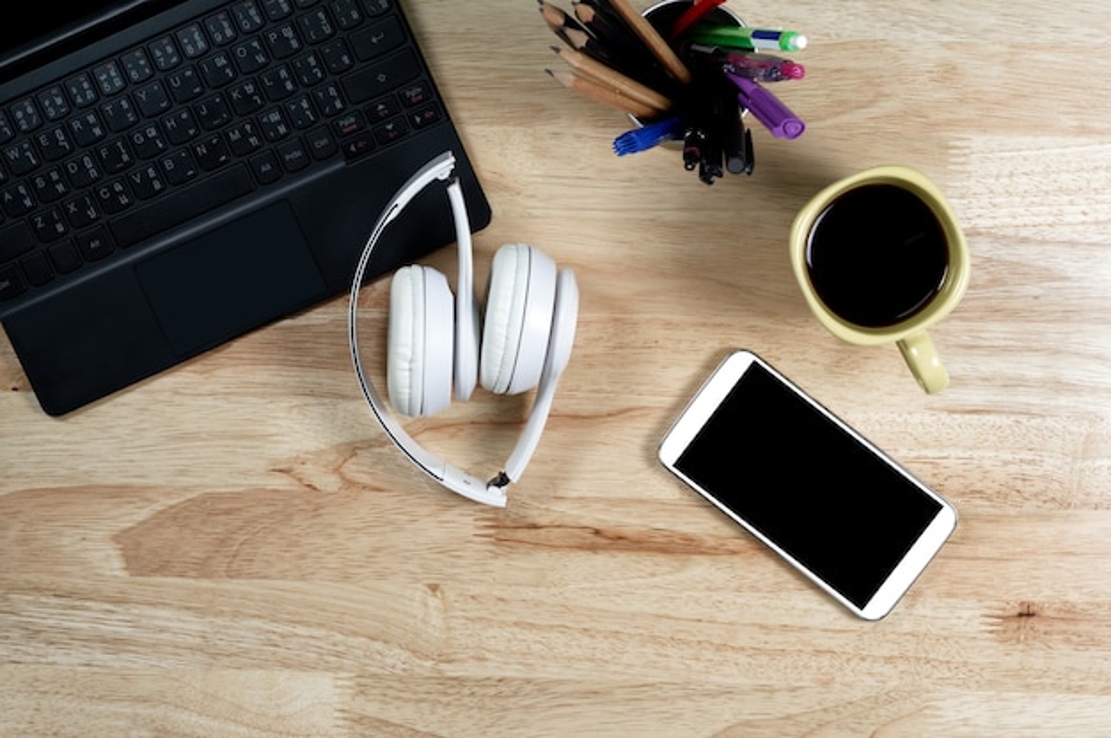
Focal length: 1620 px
would the white smartphone be more than 100 millimetres across -> No
Planning a pinch grasp: is the yellow coffee mug narrower than the 40 millimetres finger gap? -> No
What would a ruler say the white smartphone is, lengthwise? -> It's 147 millimetres long.
Ignoring perspective, which is bigger, the keyboard key at (181, 206) or the white headphone? -> my pick is the white headphone
Guess the length of the headphone ear cup at (517, 318). -> close to 72 millimetres
The white headphone at (441, 353) to the keyboard key at (181, 206), how far? -> Roughly 167 millimetres in a straight line.
